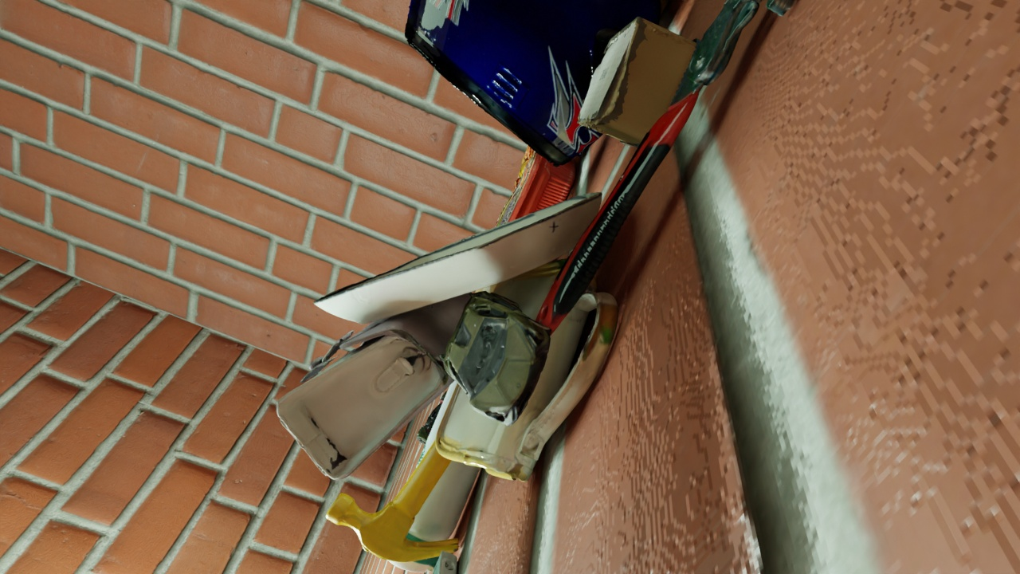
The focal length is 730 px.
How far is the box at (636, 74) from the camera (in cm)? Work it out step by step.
Edge pixels: (660, 26), (610, 136)
Real span across the view: about 10.0 cm
Apparent span = sqrt((660 - 610)^2 + (136 - 26)^2) = 121 px
Depth = focal length * real span / apparent span = 730 * 10.0 / 121 = 60.3 cm
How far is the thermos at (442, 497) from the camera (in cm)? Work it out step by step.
Edge pixels: (457, 384), (405, 570)
Real span across the view: about 20.7 cm
Apparent span = sqrt((457 - 405)^2 + (570 - 384)^2) = 193 px
Depth = focal length * real span / apparent span = 730 * 20.7 / 193 = 78.3 cm
